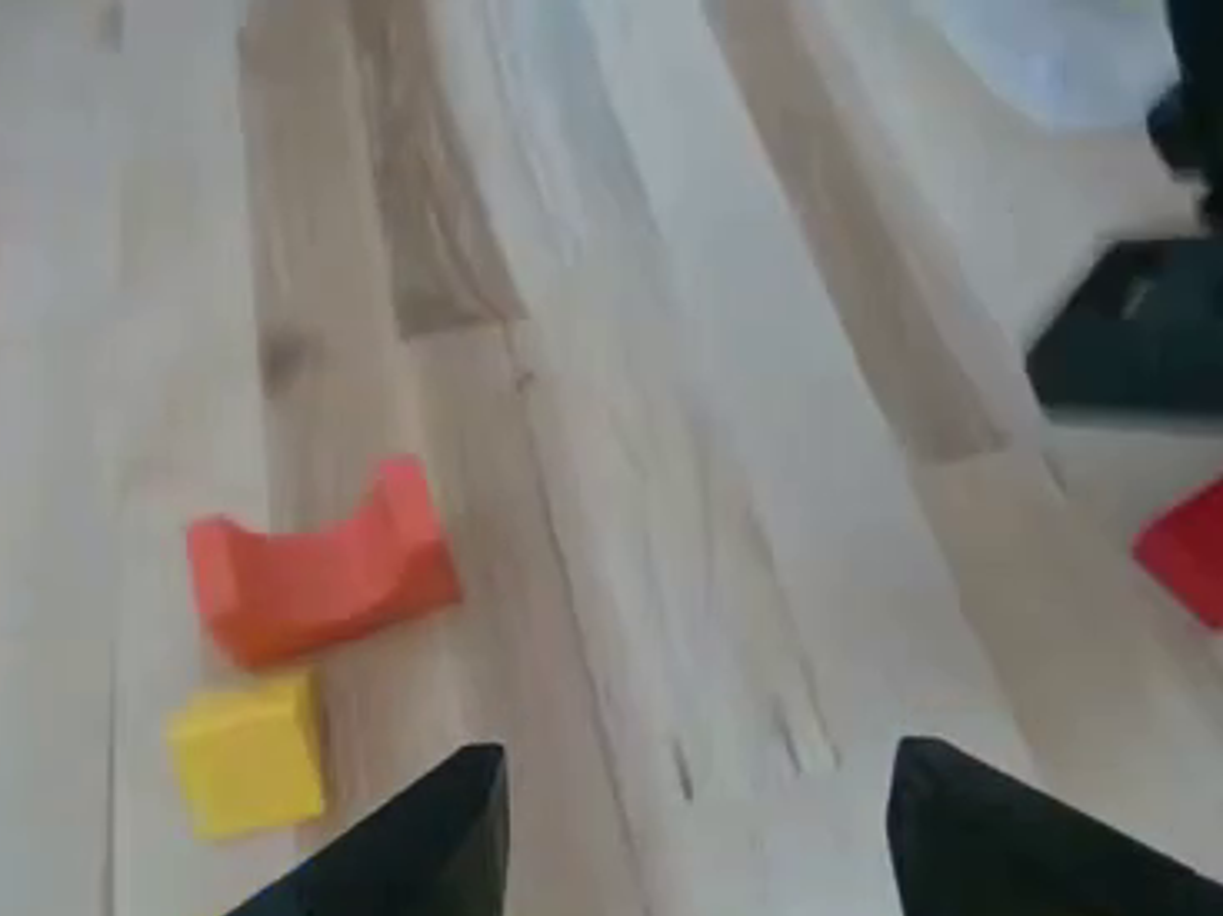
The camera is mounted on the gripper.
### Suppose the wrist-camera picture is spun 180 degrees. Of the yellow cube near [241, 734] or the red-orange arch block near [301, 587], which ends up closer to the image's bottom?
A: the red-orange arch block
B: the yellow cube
A

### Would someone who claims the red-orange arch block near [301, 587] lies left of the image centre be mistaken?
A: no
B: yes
A

